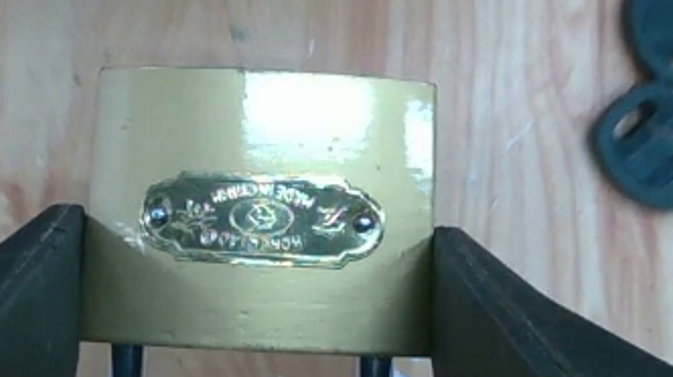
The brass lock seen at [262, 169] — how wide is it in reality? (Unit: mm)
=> 54 millimeters
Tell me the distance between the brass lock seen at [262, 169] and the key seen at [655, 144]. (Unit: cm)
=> 10.9 centimeters
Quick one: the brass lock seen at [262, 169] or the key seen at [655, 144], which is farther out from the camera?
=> The key
